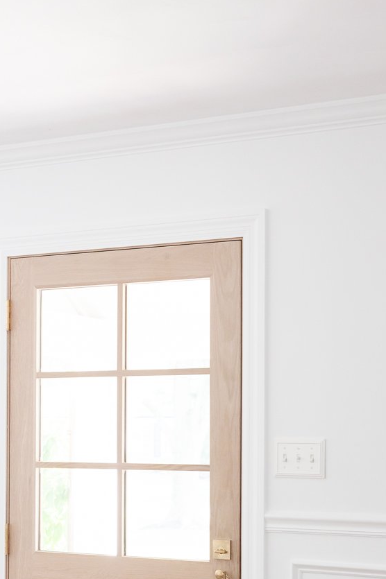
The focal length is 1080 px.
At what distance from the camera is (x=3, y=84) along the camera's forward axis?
11.1 feet

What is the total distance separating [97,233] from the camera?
387 cm

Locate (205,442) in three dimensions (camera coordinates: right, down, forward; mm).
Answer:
(42, 516, 3632)

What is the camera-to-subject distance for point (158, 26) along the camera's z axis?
2.89 m

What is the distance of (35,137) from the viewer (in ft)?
12.9

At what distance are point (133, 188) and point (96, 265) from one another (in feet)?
0.98

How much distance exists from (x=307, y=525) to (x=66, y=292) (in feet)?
4.03

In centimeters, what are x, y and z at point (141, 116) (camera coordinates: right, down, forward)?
(-17, -57, 370)

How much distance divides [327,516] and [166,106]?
55.9 inches

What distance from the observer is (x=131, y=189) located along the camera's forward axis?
3.85m

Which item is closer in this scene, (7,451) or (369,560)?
(369,560)

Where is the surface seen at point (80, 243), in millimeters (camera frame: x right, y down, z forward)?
(-405, -162, 3905)

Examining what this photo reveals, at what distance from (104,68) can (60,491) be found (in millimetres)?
1510

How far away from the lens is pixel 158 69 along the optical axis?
127 inches

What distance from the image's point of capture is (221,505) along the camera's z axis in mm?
3559

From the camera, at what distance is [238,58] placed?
314 cm

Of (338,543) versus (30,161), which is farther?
(30,161)

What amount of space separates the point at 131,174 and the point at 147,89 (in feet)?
1.63

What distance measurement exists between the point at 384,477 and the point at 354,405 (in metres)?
0.24

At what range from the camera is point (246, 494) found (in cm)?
351
